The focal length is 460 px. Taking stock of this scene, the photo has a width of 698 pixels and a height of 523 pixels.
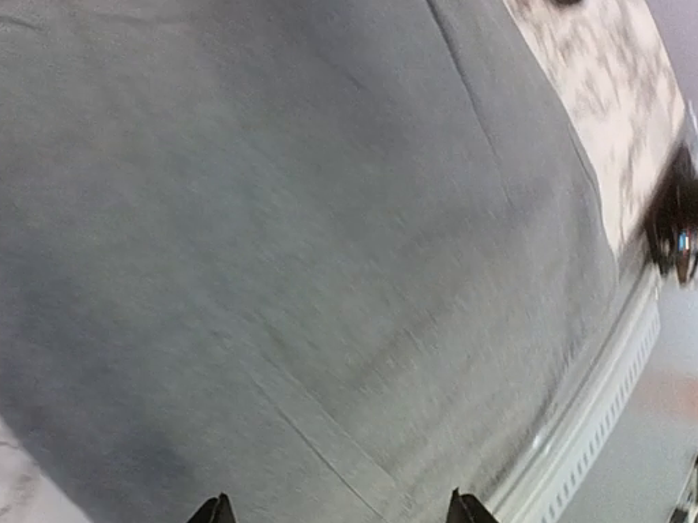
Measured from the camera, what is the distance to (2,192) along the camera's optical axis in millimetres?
116

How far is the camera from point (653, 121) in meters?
0.394

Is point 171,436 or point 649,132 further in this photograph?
point 649,132

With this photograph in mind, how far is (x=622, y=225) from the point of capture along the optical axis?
1.096 feet

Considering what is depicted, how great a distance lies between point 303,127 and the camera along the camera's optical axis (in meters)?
0.175

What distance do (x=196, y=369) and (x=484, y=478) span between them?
171mm

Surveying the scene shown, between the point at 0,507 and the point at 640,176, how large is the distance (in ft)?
1.610

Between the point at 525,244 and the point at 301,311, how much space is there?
144 millimetres

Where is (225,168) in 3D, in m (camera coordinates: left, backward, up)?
(0.044, -0.158, 0.033)

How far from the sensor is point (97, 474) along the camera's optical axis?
13.0cm

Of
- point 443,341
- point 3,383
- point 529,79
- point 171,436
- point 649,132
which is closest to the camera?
point 3,383

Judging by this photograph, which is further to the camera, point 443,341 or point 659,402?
point 659,402

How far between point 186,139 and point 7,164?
0.062m

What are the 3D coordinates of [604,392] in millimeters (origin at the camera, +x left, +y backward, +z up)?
(-208, -323, -104)

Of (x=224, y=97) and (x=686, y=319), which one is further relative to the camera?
(x=686, y=319)

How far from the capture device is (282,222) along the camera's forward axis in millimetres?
170

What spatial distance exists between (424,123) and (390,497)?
177 mm

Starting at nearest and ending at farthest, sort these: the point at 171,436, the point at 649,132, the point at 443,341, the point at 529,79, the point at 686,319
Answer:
the point at 171,436 < the point at 443,341 < the point at 529,79 < the point at 649,132 < the point at 686,319

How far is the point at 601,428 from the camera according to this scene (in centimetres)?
32.5

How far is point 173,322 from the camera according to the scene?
0.147 m

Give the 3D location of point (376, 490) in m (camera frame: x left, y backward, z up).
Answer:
(-0.013, -0.191, -0.104)

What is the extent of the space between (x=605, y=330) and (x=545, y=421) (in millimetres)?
109

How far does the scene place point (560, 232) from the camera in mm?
270
